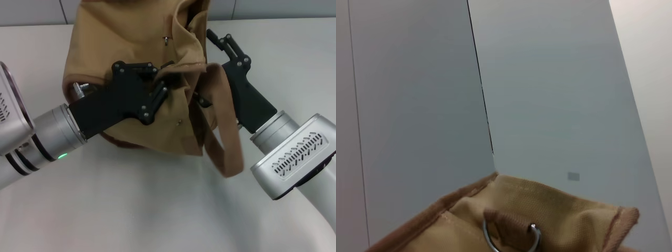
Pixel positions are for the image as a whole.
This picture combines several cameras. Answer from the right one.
1. Quick one: depth of point (597, 76)? Give it in millimetres.
898
2. Camera-to-point (554, 14) range? Give it in millimetres.
907
3. Next, the distance between point (669, 143) and point (570, 51). Give it in millimetres.
358
4. What's the distance to point (669, 143) from the camera position? Give it in millimetres.
844
5. How far off is point (622, 148) from point (554, 14)? Give it in millimetres.
417
